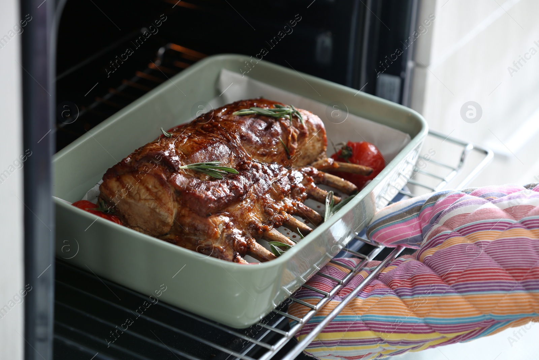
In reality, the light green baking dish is 8.6 inches wide.
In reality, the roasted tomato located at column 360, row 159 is 1.9 inches wide.
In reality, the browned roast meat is 5.2 inches wide.
